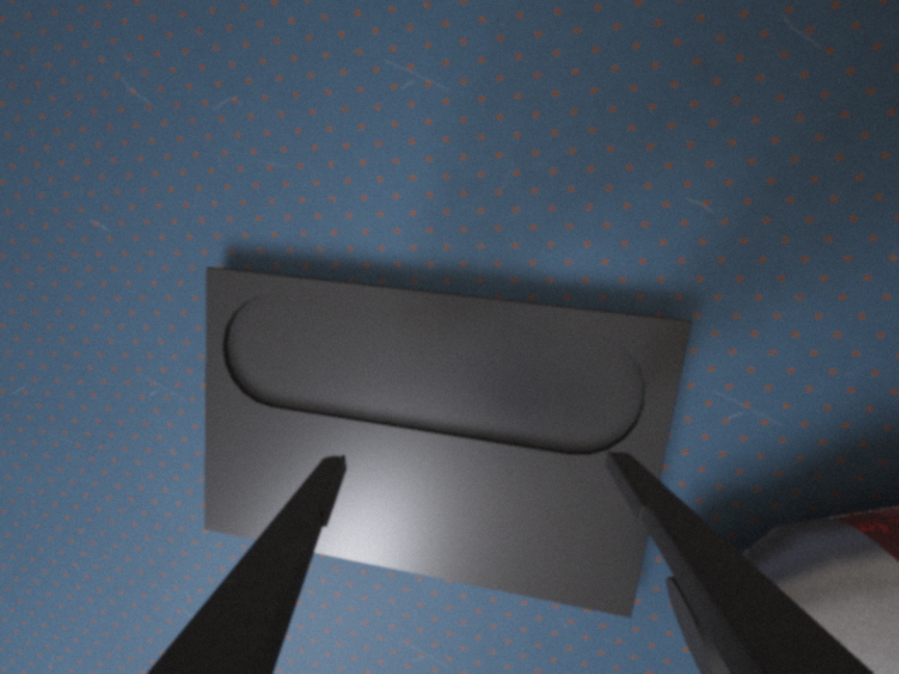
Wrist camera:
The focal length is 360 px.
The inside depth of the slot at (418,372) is 0.3 cm.
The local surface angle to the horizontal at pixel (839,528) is 79 deg.
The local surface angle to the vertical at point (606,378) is 90 deg.
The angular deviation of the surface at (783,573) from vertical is 10 deg.
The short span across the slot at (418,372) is 4.7 cm.
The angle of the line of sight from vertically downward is 11 deg.
